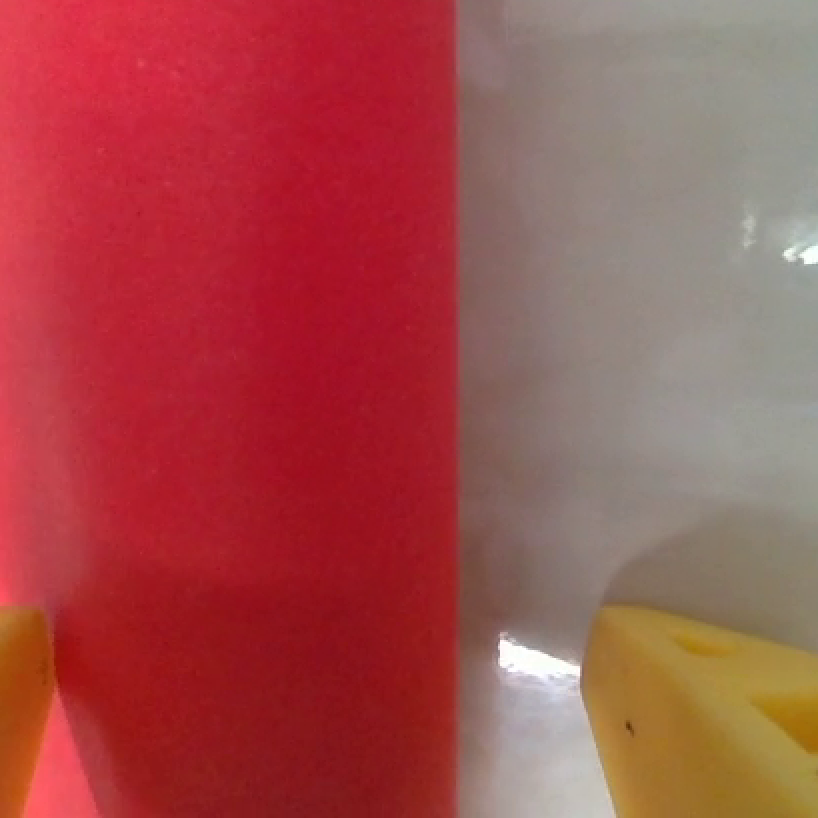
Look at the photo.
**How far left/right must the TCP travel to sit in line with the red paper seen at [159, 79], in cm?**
left 1.5

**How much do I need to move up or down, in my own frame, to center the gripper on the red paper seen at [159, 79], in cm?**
up 6.3

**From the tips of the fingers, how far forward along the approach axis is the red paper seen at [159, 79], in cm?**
0.8

